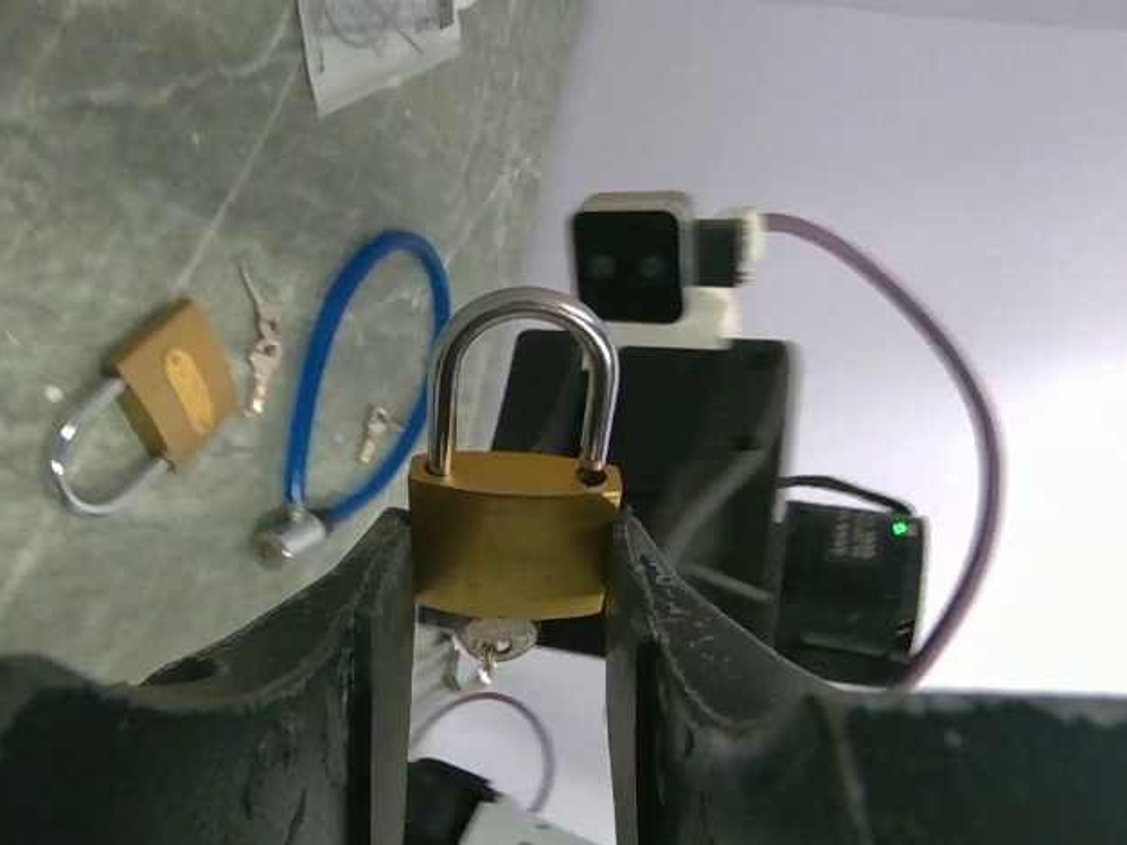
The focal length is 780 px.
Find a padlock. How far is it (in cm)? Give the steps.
Position in the image: (514, 511)
Edge pixels: (514, 288), (514, 619)
Size in the image = 619 - 288 = 331 px
Actual size ≈ 5.9 cm
Distance = focal length × actual size / size in the image = 780 × 5.9 / 331 = 13.9 cm
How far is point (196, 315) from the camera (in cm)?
36.2
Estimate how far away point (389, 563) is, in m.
0.111
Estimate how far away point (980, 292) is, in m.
0.714
